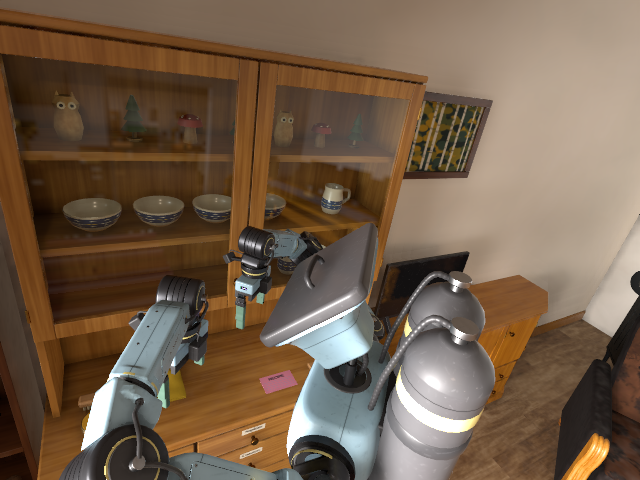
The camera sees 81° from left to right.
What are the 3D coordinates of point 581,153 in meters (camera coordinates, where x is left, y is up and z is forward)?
(-1.650, 0.546, 2.381)

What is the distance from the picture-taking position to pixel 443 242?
2.128 metres

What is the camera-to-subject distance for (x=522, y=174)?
7.174 feet

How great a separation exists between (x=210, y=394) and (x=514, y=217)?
2.019m

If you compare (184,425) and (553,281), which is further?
(553,281)

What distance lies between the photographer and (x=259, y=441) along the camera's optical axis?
137.2 centimetres

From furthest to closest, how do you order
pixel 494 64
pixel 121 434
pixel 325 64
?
pixel 494 64 → pixel 325 64 → pixel 121 434

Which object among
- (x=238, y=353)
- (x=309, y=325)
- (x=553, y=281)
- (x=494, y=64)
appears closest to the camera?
(x=309, y=325)

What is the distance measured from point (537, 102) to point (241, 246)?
6.032 ft

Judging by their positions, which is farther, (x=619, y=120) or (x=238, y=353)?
(x=619, y=120)

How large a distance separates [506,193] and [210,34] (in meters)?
1.808

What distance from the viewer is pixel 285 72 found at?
1.002 metres

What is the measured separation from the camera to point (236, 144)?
1.028 meters

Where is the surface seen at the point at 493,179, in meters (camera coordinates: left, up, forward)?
(-0.957, 0.334, 2.080)

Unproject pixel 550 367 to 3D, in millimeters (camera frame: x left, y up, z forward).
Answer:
(-1844, -1020, 3019)

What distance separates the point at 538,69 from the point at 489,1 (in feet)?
1.685

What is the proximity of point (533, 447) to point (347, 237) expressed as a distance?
7.748 feet

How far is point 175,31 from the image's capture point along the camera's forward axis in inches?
42.44

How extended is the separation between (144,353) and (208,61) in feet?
2.281

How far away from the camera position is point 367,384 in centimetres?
77.1

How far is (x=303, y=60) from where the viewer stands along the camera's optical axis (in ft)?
3.341

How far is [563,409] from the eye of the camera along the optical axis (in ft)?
8.150

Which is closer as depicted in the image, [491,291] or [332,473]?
[332,473]
